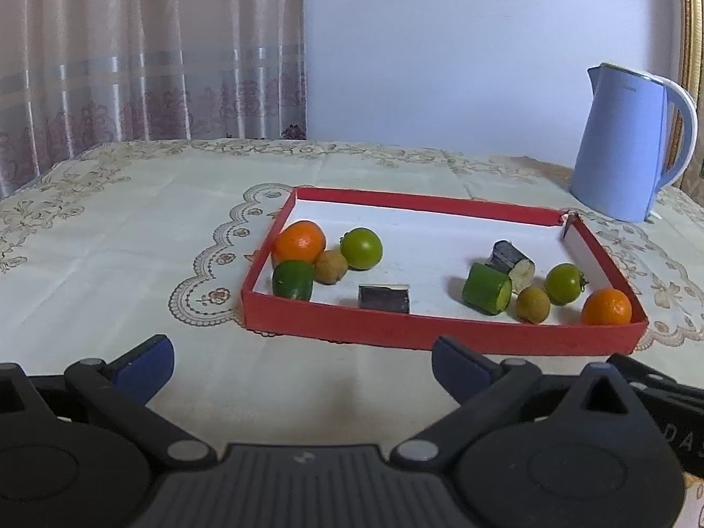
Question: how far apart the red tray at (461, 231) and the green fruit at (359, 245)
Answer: roughly 0.142 m

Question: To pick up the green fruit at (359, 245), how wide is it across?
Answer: 0.033 m wide.

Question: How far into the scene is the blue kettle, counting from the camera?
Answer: 0.444 m or so.

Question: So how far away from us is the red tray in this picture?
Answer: The red tray sits about 0.393 m away.

